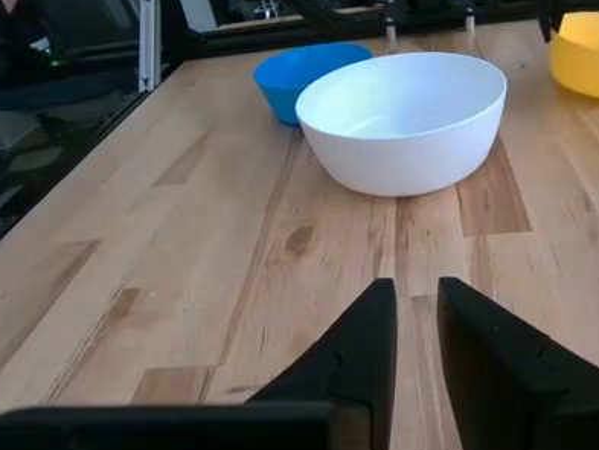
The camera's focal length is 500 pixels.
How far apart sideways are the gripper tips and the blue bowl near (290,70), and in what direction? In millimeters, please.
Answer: 93 mm left
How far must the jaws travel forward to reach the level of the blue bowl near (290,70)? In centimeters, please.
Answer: 42.4 cm
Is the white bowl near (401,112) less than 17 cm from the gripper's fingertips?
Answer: no
